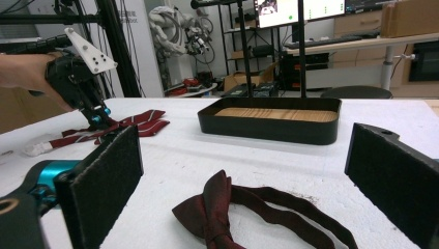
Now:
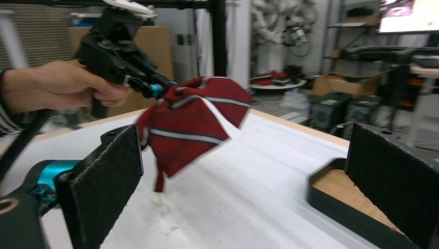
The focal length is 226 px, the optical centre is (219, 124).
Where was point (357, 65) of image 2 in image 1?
[256, 62]
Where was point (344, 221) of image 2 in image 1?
[228, 131]
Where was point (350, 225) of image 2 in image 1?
[232, 132]
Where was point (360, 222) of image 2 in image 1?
[237, 125]
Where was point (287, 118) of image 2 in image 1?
hidden
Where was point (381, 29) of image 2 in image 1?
[260, 25]
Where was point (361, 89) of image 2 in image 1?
[261, 79]
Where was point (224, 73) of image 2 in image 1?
[133, 83]
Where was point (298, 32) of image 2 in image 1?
[200, 40]
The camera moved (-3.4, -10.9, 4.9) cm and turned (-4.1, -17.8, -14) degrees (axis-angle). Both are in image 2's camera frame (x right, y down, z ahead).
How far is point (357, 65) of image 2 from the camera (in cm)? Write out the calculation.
Same point in image 1: (256, 62)
Lens distortion: small
Without the rotation = (256, 62) rotated by (4.1, 17.8, 14) degrees = (355, 57)
Disparity in y = 57 - 65 = -8 px, too small to triangulate
Depth by eye ≈ 271.9 cm
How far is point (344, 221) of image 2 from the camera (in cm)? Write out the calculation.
Same point in image 1: (228, 131)
Lens distortion: small
Without the rotation = (228, 131) rotated by (4.1, 17.8, 14) degrees = (301, 126)
Disparity in y = 126 - 221 = -95 px
Pixels from centre = 126 - 124 = 2 px
Depth = (focal length × move down - pixels from centre × move ahead) / disparity = (226 × (-10.9) - 2 × 4.9) / (-95) = (-2463.4 - 9.8) / (-95) = -2473.2 / (-95) = 26.0 cm
